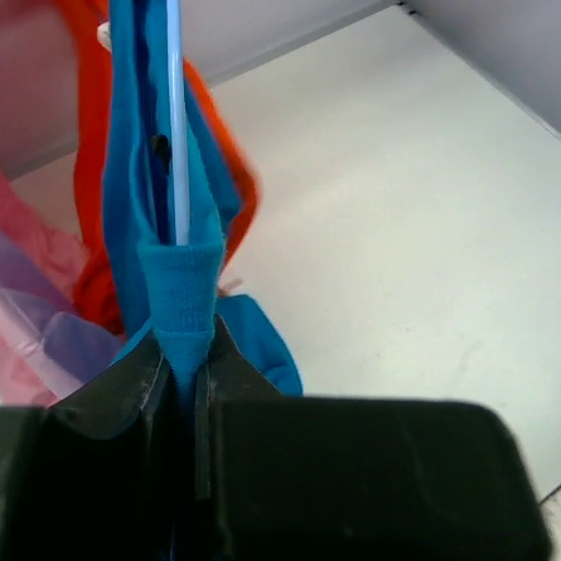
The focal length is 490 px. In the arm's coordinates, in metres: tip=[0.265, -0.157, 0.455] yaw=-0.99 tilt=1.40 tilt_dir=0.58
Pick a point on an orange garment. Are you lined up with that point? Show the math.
Orange garment: at (91, 295)
Going straight down, the gripper lands at: (201, 481)
Error right in the picture ≈ -0.126 m
Error up in the picture ≈ 0.185 m
Picture right, in the arm's axes = (cos(yaw), sin(yaw)) = (cos(-0.99), sin(-0.99)) = (0.549, -0.836)
Picture up, in the arm's axes = (-sin(yaw), cos(yaw)) = (0.836, 0.549)
Move = error right * picture right + error up * picture up = -0.126 * (0.549, -0.836) + 0.185 * (0.836, 0.549) = (0.085, 0.207) m
New position = tip + move = (0.265, -0.157) + (0.085, 0.207) = (0.350, 0.050) m
Distance to move = sqrt(0.085^2 + 0.207^2) = 0.224 m
Lined up (within 0.02 m)? 0.224 >= 0.02, so no
